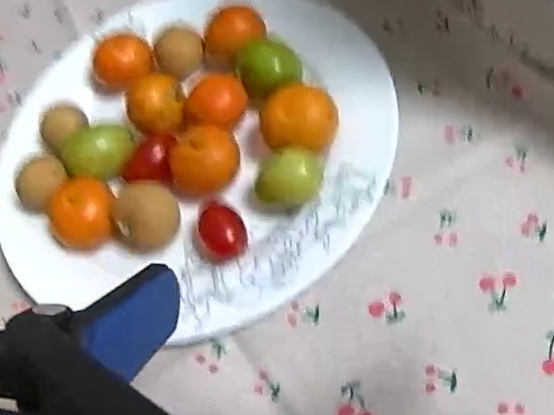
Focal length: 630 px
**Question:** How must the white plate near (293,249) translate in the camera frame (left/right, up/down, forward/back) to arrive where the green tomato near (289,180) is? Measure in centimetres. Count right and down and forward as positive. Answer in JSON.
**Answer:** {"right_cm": -0.2, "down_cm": -2.7, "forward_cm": 0.4}

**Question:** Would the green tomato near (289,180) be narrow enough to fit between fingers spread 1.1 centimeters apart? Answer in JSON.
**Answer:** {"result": false}

